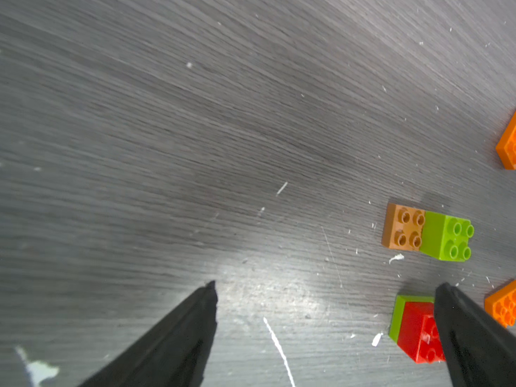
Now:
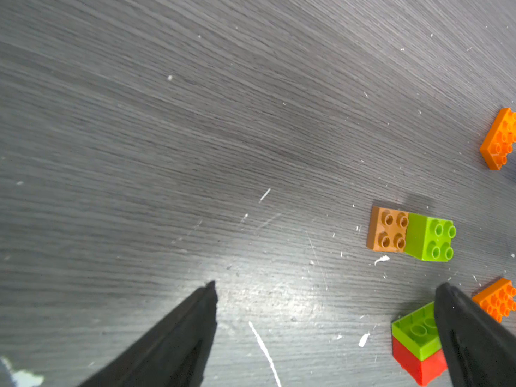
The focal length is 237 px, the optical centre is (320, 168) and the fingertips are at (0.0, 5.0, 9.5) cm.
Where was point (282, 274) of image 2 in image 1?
[298, 270]
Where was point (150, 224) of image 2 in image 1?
[167, 215]
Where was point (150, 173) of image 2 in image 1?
[168, 162]
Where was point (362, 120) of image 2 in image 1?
[380, 114]
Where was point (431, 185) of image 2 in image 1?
[446, 183]
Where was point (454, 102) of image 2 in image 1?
[471, 99]
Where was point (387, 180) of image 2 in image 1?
[403, 177]
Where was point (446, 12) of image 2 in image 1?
[465, 6]
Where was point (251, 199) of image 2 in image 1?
[268, 192]
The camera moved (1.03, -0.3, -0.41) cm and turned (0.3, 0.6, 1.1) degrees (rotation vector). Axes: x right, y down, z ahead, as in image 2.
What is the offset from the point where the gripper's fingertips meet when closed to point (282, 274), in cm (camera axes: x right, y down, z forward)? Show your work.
Match in image 1: (298, 270)
Lens distortion: small
Corrected for the turn = (298, 270) rotated by (-0.3, -0.6, -1.1) degrees = (297, 272)
Disparity in x = 297 - 282 = 15 px
Pixels from centre = 297 - 320 = -23 px
Depth = (focal length · move right - pixels from centre · move ahead) / disparity = (237 · 1.03 - (-23) · (-0.41)) / 15 = (244.11 - 9.43) / 15 = 234.68 / 15 = 15.6 cm
Right of the camera ≈ -2.5 cm
Down from the camera ≈ 6.6 cm
From the fingertips = (right, down, depth) - fingertips = (-2.5, 6.6, 15.6) - (0.0, 5.0, 9.5) = (-2.5, 1.6, 6.1) cm
If I closed now, would that point be between the fingertips? no
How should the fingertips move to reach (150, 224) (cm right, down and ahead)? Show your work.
Match in image 1: (167, 215)
Lens distortion: small
Corrected for the turn = (167, 215) rotated by (-0.3, -0.6, -1.1) degrees = (164, 220)
Disparity in x = 164 - 150 = 14 px
Pixels from centre = 164 - 320 = -156 px
Depth = (focal length · move right - pixels from centre · move ahead) / disparity = (237 · 1.03 - (-156) · (-0.41)) / 14 = (244.11 - 63.96) / 14 = 180.15 / 14 = 12.9 cm
Right of the camera ≈ -9.3 cm
Down from the camera ≈ 2.9 cm
From the fingertips = (right, down, depth) - fingertips = (-9.3, 2.9, 12.9) - (0.0, 5.0, 9.5) = (-9.3, -2.1, 3.4) cm
If I closed now, would that point be between the fingertips? no
